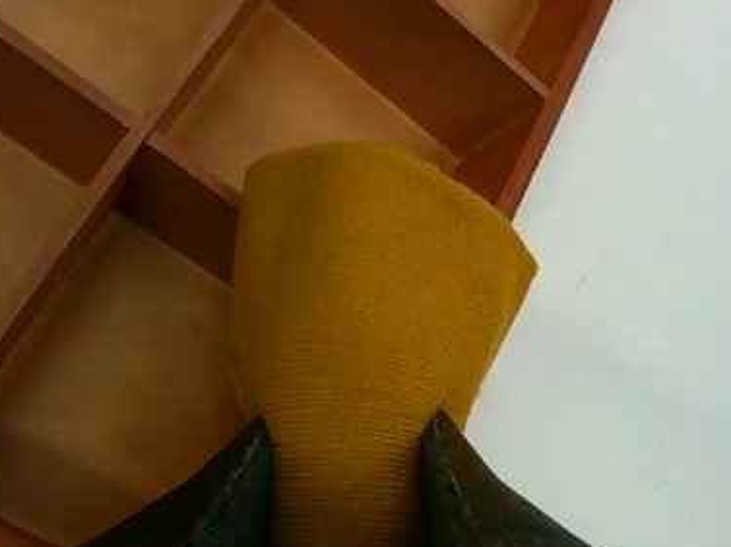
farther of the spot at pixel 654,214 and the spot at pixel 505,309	spot at pixel 654,214
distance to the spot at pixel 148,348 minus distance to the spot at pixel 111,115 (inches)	1
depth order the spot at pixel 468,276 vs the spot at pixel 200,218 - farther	spot at pixel 200,218
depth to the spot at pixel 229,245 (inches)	8
